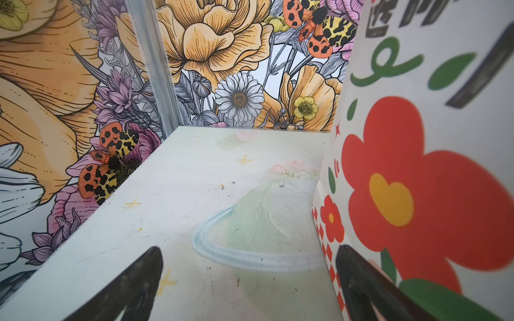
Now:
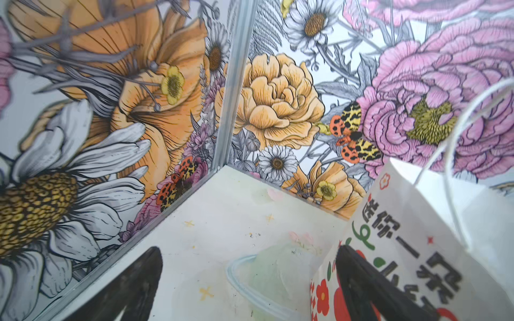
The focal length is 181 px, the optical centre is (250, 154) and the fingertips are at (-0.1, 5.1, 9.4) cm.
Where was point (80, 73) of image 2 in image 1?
out of view
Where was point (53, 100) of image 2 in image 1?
out of view
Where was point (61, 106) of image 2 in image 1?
out of view
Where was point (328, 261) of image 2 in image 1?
[326, 167]
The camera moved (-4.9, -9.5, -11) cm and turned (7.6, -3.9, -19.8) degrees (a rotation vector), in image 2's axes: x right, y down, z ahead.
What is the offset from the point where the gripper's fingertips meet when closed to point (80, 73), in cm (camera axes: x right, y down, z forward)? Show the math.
Same point in image 1: out of view, so can't triangulate
Estimated depth ≈ 20.7 cm
Right of the camera ≈ -19.6 cm
Down from the camera ≈ -8.7 cm
Offset = (right, down, depth) − fingertips = (-19.6, -8.7, 20.7) − (-0.1, 5.1, 9.4) = (-19.5, -13.8, 11.3) cm
Would the fingertips close on that exact spot? no
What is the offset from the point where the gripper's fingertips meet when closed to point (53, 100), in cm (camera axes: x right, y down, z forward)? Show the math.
Same point in image 1: out of view, so can't triangulate
Estimated depth ≈ 19.5 cm
Right of the camera ≈ -21.3 cm
Down from the camera ≈ -5.4 cm
Offset = (right, down, depth) − fingertips = (-21.3, -5.4, 19.5) − (-0.1, 5.1, 9.4) = (-21.2, -10.5, 10.1) cm
Would the fingertips close on that exact spot? no
